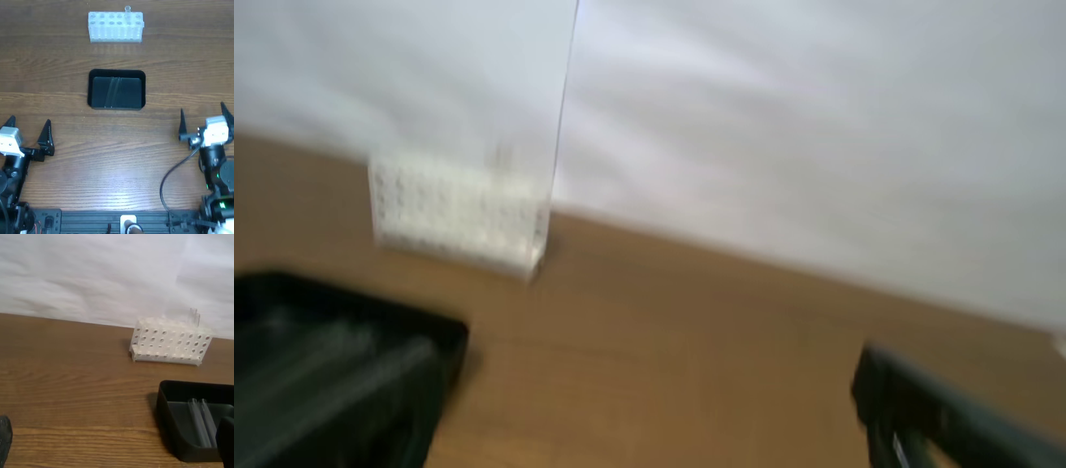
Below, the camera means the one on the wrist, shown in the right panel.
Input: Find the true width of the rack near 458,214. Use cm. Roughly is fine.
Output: approx. 11 centimetres
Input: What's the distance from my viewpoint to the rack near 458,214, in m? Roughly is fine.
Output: approx. 0.45 metres
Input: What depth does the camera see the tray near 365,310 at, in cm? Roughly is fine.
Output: approx. 33 centimetres
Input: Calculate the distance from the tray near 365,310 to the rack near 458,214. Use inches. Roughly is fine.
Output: approx. 6 inches
